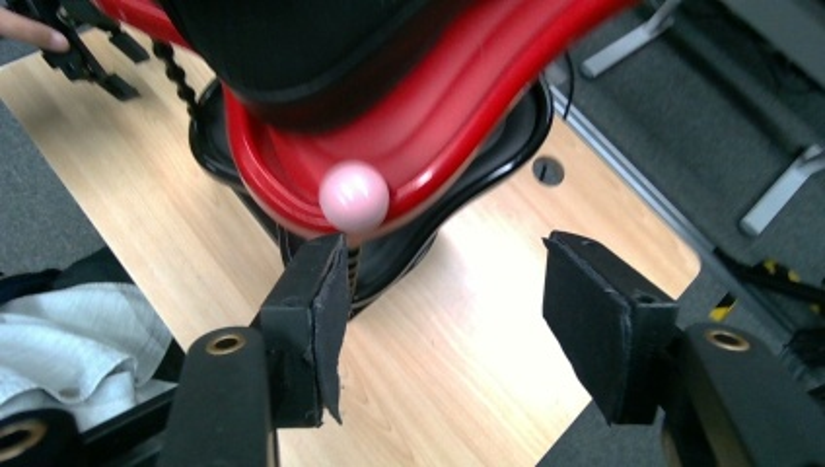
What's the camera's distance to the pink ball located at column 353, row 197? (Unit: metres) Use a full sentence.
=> The pink ball located at column 353, row 197 appears at a camera distance of 0.191 metres.
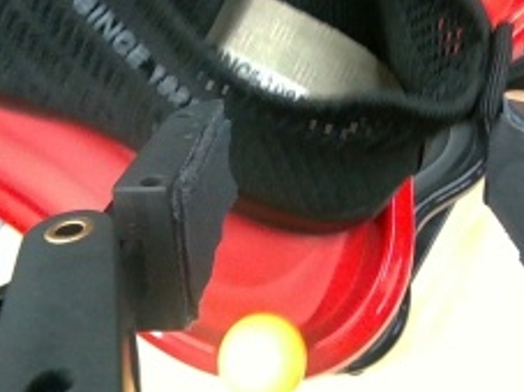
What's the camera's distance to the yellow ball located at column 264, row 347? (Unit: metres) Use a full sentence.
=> The yellow ball located at column 264, row 347 appears at a camera distance of 0.165 metres.
